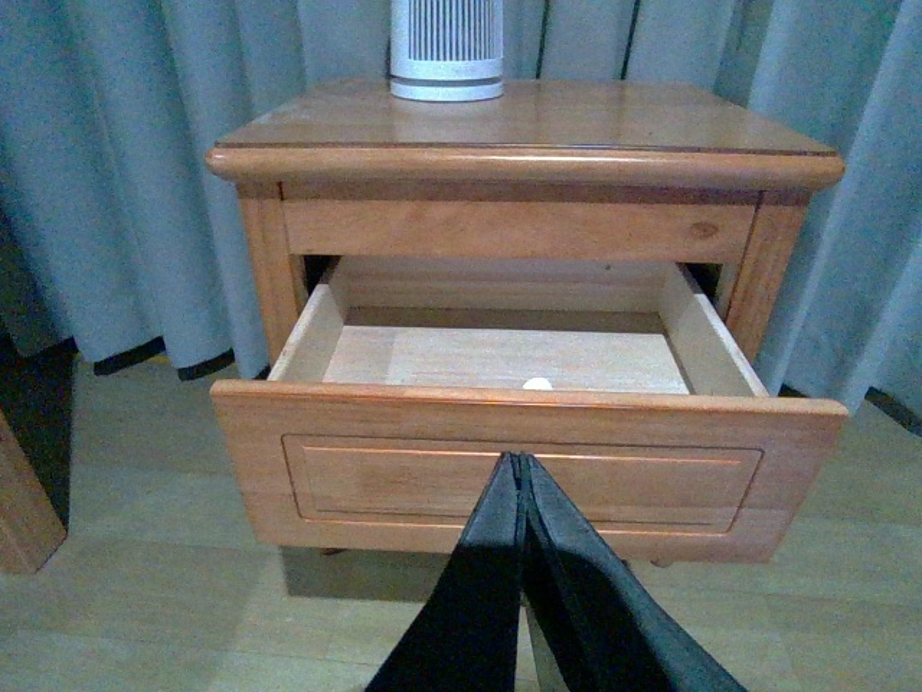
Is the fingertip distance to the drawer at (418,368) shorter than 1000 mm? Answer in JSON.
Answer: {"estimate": true}
